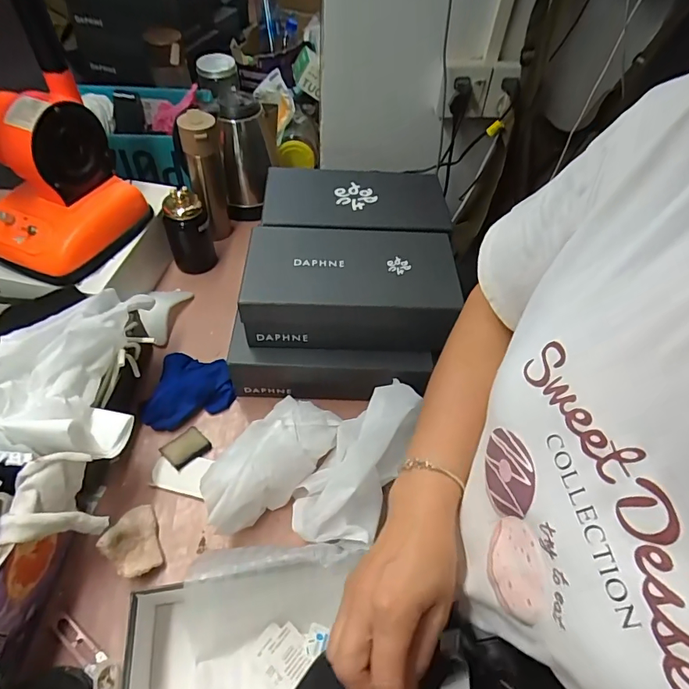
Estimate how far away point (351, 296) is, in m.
0.613
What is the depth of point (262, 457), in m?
0.563
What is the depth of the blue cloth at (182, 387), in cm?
68.9
